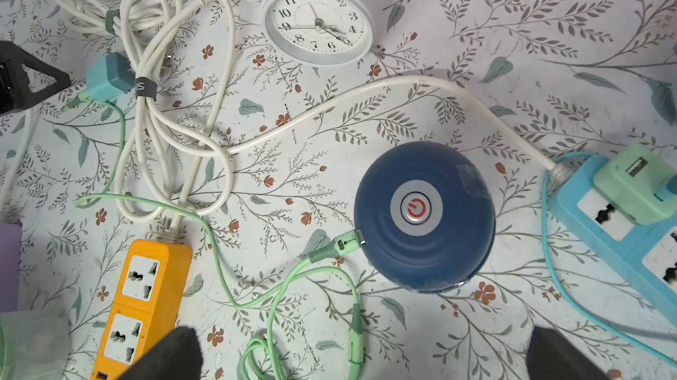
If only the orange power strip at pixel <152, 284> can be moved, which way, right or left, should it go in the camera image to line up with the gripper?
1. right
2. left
1.
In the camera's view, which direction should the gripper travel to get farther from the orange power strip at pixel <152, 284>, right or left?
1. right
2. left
1.
